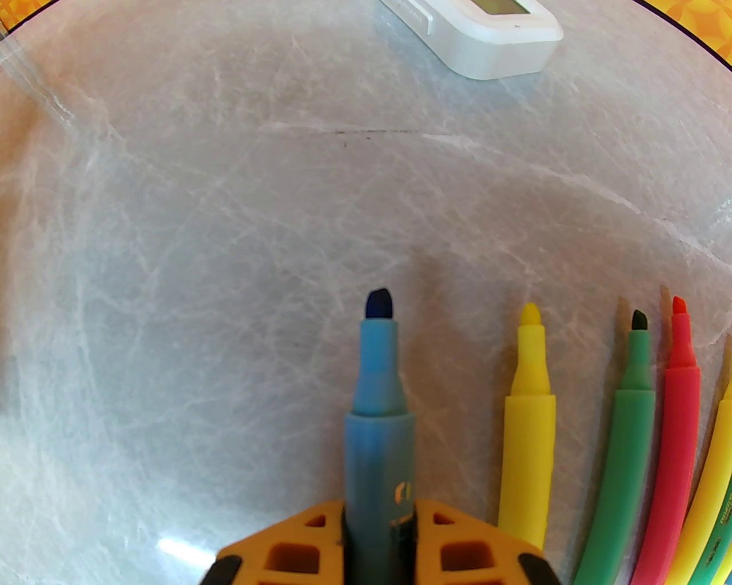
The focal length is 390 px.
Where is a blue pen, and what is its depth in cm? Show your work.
Location: (380, 423)
Edges: (345, 436), (414, 436)
Size in the image = 414 - 345 = 69 px
Real size ≈ 1.4 cm
Distance = focal length · real size / size in the image = 390 · 1.4 / 69 = 7.9 cm
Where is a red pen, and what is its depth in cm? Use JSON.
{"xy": [679, 429], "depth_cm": 9.2}
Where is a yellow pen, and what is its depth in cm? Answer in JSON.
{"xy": [529, 421], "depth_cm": 9.3}
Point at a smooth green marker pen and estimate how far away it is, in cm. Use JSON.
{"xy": [631, 431], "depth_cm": 9.2}
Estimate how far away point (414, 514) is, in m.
0.078
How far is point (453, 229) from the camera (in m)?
0.114
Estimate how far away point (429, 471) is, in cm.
10.2
